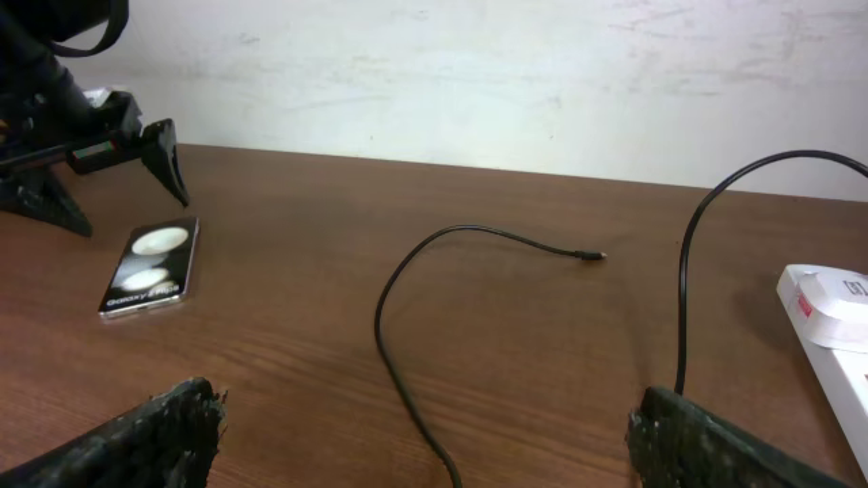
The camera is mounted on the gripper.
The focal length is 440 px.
(1) In which direction and by how much should the end effector translate sideways to align with the white adapter?
(1) right by 10.0 in
(2) left by 10.0 in
Solution: (1) right by 10.0 in
(2) To grab the phone, do I steer left or right?
(1) left
(2) right
Solution: (1) left
(3) distance from camera to the phone?
(1) 16.3 in
(2) 29.8 in
Solution: (1) 16.3 in
